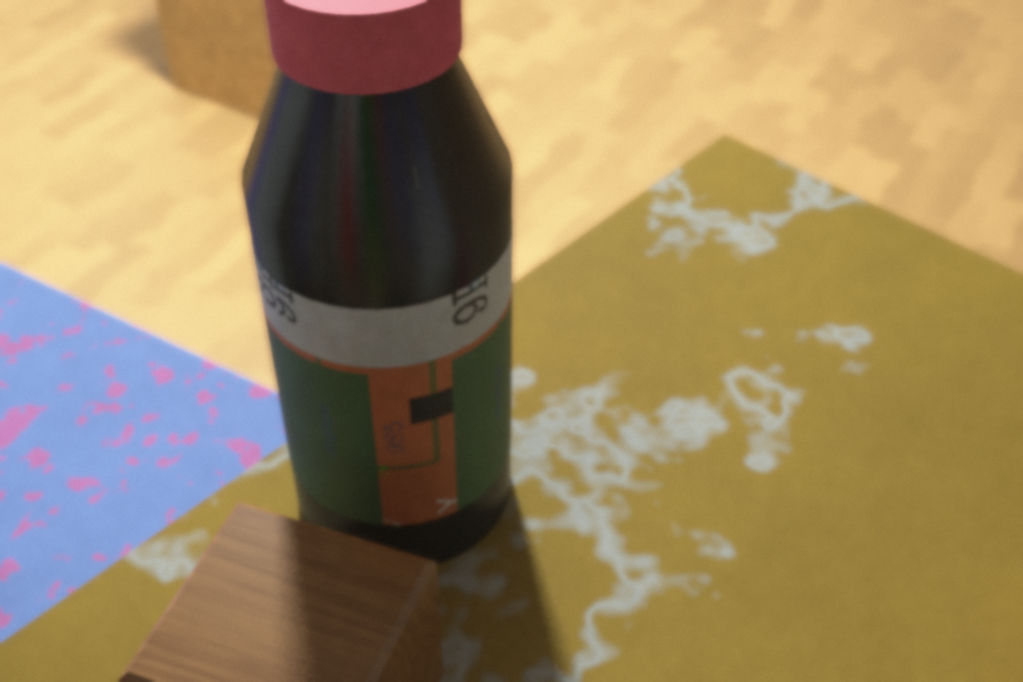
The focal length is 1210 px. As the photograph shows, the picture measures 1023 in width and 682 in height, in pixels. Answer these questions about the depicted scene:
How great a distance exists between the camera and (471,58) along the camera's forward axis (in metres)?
2.188

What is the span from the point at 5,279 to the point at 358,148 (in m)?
0.168

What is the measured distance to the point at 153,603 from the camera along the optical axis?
0.791 ft

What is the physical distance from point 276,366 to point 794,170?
18.5 cm

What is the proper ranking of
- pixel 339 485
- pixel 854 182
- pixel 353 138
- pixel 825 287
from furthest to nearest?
pixel 854 182 > pixel 825 287 > pixel 339 485 > pixel 353 138

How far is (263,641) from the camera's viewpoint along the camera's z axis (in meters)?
0.192

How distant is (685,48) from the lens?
222.0 centimetres

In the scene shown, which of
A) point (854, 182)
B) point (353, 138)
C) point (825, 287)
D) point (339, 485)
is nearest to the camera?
point (353, 138)

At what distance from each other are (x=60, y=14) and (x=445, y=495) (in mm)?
2317

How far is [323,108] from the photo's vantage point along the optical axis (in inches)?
7.22

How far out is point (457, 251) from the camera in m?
0.196

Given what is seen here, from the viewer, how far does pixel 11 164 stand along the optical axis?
6.371 feet

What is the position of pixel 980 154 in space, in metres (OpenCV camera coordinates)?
(0.764, -0.304, 1.979)

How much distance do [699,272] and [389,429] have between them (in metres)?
0.126

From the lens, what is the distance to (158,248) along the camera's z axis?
1.789 m

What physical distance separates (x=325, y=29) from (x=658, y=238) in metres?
0.168

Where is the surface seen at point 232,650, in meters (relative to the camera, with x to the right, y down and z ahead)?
(-0.044, 0.049, 0.190)

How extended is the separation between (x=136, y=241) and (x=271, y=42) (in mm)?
1701

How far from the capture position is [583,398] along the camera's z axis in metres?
0.283

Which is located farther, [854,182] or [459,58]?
[854,182]

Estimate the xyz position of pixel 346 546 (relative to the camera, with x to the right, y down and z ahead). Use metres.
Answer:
(-0.028, 0.035, 0.205)

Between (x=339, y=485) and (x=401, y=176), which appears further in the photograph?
(x=339, y=485)
